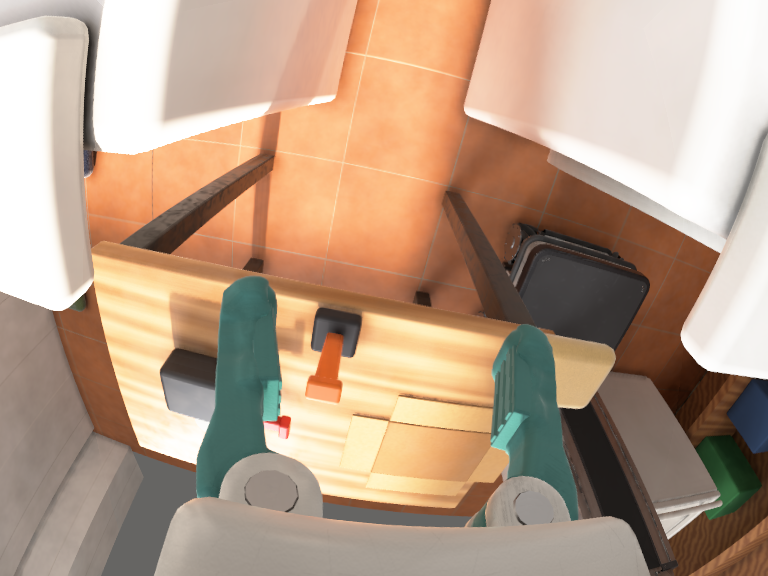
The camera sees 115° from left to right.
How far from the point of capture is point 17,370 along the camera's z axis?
1057mm

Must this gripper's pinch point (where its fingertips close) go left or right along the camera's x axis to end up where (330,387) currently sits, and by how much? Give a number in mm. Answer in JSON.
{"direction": "left", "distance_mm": 41}

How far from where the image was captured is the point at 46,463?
1.22 metres

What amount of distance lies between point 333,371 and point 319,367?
12 mm

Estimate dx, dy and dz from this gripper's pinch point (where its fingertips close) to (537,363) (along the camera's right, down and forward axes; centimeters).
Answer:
(4.4, 1.0, -1.5)

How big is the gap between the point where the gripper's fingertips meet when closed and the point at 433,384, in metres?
0.36

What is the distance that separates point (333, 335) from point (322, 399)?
4.87 inches

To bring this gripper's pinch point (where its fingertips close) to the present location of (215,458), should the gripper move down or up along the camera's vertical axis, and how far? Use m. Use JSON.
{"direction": "down", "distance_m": 0.019}

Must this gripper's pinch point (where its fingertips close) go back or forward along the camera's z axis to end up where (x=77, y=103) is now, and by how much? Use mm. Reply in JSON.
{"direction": "forward", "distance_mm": 26}

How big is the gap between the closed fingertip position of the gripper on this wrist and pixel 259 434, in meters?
0.06

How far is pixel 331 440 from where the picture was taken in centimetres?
51.7

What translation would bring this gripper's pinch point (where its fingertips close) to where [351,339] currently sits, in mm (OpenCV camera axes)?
(-37, 41, 276)

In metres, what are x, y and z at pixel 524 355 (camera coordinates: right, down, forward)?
(0.042, 0.020, 0.108)

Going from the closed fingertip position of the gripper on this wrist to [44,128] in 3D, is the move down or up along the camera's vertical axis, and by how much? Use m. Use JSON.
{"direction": "up", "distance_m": 0.095}

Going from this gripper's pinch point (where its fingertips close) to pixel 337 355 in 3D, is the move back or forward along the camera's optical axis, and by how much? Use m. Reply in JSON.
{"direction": "forward", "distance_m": 0.209}

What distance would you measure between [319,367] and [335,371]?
0.01 metres

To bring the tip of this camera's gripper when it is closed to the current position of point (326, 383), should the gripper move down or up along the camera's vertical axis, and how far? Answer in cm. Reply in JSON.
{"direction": "down", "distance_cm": 5.5}

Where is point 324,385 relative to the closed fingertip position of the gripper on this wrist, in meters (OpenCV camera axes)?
(-0.045, 0.057, 0.144)

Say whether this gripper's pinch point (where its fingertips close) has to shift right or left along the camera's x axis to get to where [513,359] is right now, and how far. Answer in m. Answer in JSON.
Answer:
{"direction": "right", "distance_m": 0.036}

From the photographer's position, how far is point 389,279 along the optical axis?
3.875ft
